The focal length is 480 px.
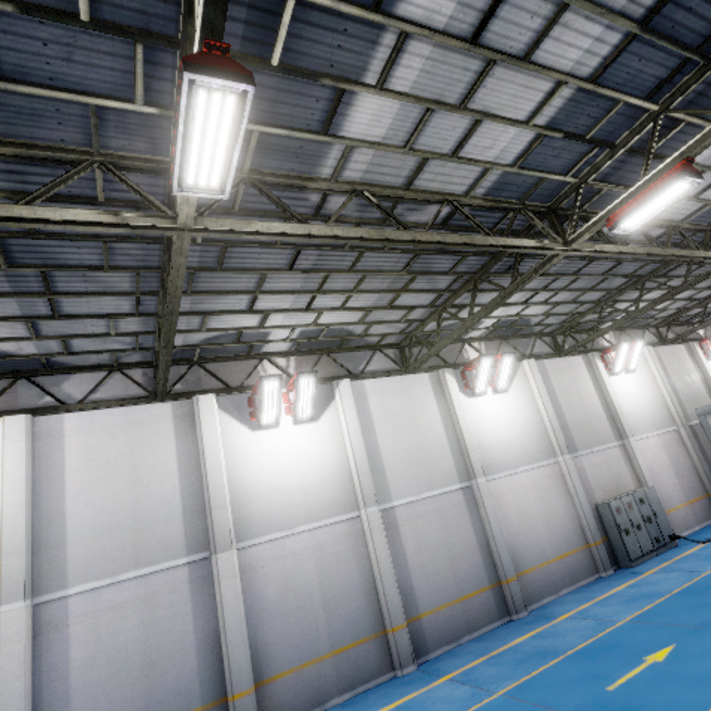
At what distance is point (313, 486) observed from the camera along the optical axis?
13662 millimetres

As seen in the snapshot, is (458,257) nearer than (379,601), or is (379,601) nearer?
(458,257)

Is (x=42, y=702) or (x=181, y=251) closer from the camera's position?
(x=181, y=251)

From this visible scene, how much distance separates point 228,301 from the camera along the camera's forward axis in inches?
443

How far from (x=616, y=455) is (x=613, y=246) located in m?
11.2

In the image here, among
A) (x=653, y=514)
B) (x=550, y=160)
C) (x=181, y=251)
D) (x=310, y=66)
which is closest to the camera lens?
(x=310, y=66)

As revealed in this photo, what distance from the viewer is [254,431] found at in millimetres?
13671

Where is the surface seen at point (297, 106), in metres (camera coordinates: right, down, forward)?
(-0.76, -3.40, 6.48)

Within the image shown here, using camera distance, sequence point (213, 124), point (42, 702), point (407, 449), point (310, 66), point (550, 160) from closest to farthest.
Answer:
point (213, 124), point (310, 66), point (550, 160), point (42, 702), point (407, 449)

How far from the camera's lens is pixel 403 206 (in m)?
9.10

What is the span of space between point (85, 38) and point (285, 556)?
11395mm

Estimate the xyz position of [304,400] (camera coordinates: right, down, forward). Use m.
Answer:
(-1.37, 1.25, 13.89)

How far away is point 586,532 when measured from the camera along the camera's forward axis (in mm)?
16272

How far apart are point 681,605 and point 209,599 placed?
37.0 feet

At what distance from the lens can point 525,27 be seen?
5910mm

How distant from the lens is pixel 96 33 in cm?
518

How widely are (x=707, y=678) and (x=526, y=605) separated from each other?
7.43 metres

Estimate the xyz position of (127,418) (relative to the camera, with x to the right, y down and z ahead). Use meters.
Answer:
(-5.62, 1.54, 12.69)

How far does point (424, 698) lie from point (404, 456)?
20.2 ft

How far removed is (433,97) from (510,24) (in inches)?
53.4

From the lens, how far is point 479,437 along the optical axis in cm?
1631

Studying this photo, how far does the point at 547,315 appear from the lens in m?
17.3

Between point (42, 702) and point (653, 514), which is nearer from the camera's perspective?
point (42, 702)
